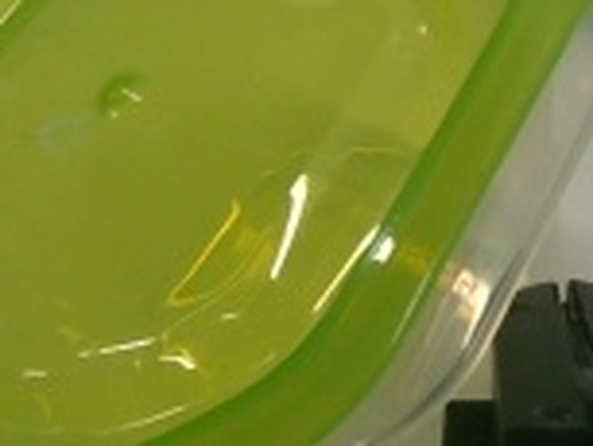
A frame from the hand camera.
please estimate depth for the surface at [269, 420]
11.8 cm.
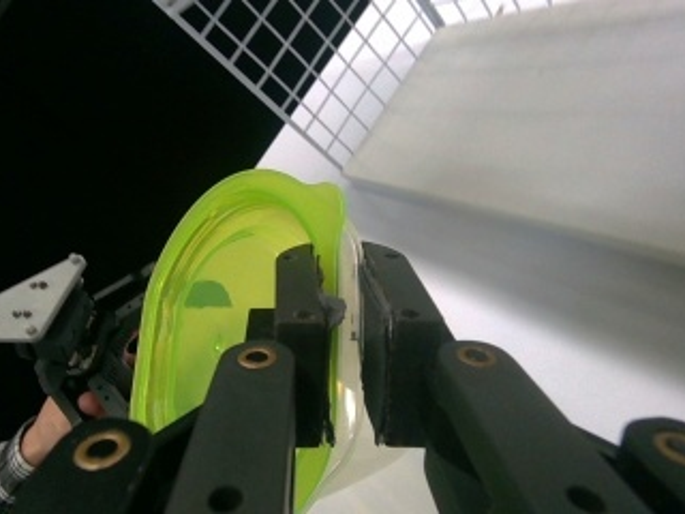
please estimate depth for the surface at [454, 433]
6.7 cm.
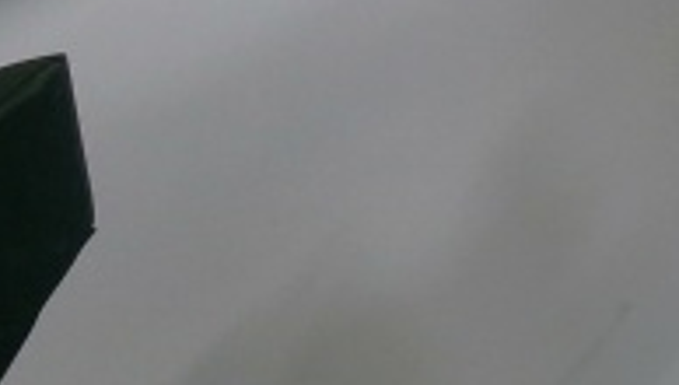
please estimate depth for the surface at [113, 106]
16.7 cm.
